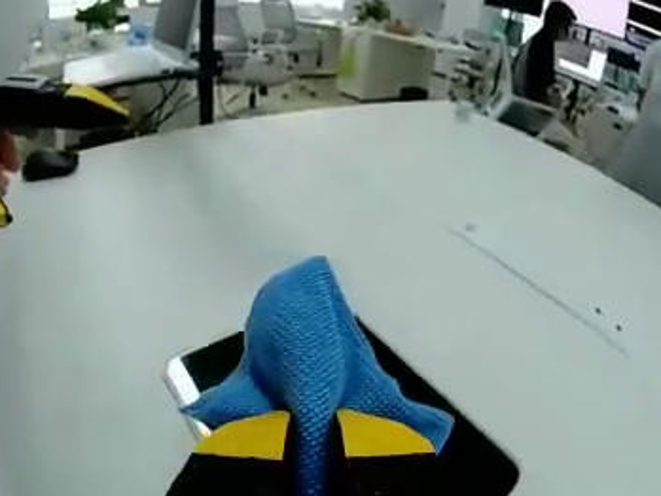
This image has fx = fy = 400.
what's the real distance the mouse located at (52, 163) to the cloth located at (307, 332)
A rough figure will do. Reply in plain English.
About 56 cm.
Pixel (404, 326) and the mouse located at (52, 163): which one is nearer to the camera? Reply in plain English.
It's pixel (404, 326).
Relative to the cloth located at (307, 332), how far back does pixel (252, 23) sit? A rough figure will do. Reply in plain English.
About 367 cm.
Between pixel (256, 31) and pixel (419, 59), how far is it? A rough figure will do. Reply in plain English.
174 cm or so.
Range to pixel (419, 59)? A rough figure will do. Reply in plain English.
Close to 378 cm.
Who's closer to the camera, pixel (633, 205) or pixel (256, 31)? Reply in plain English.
Pixel (633, 205) is the nearer one.
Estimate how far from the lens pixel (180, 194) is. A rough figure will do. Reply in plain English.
Looks like 48 cm.
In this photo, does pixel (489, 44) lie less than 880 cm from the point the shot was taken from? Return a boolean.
true
